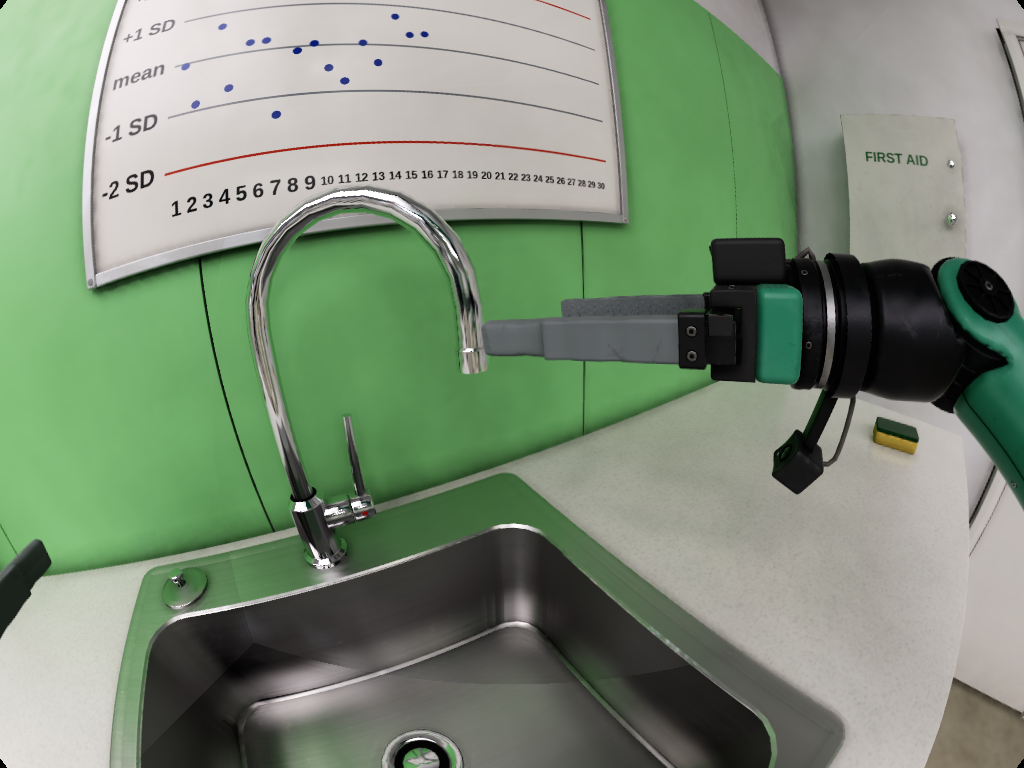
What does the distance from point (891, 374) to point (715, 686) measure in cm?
25.7

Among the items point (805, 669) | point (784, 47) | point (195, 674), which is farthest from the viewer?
point (784, 47)

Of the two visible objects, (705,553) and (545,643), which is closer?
(705,553)

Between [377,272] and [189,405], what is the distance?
0.26 meters

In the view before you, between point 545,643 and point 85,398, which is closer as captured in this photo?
point 85,398

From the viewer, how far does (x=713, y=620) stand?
0.852ft

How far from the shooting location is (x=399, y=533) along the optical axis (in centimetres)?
40.6

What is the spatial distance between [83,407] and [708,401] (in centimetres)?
101.1

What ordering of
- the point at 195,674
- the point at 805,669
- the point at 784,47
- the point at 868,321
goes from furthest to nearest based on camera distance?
the point at 784,47 → the point at 195,674 → the point at 805,669 → the point at 868,321

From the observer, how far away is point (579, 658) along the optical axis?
36.7 centimetres

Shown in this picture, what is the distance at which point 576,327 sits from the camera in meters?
0.16

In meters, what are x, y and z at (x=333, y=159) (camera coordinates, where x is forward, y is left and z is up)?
(0.325, 0.189, 0.237)

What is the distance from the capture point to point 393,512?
0.44 metres

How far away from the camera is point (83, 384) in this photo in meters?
0.23

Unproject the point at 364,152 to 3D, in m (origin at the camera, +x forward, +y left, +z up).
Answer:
(0.339, 0.159, 0.250)

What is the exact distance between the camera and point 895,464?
39.7cm

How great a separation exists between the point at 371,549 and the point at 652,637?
0.989 ft

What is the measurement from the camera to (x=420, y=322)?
43.5 cm

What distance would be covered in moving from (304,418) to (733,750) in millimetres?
539

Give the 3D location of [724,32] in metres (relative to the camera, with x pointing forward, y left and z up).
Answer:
(0.573, -0.546, 0.904)

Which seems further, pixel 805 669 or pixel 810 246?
pixel 810 246

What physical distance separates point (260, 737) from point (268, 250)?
541mm

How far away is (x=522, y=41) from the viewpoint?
0.38m
